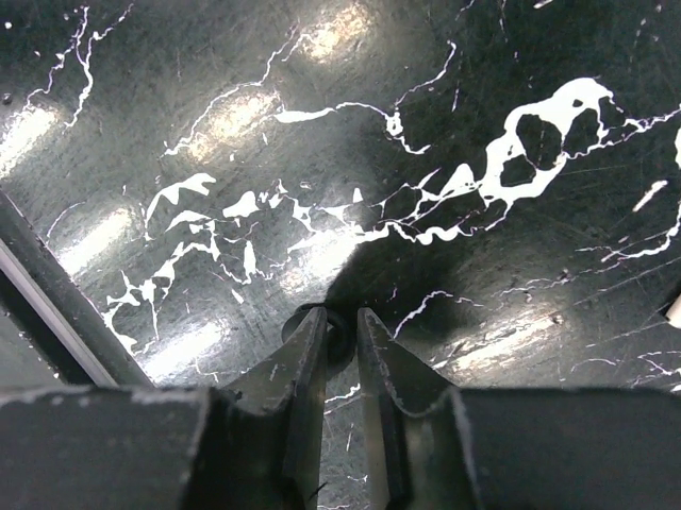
How much distance separates the camera from the spot at pixel 161,105 (cm)? Round it. 15 centimetres
Hey, which is nearer the camera, the spot at pixel 653,340 or the spot at pixel 665,58? the spot at pixel 665,58
Which lies at a shorter distance from the camera: the spot at pixel 10,167 or the spot at pixel 558,165? the spot at pixel 558,165
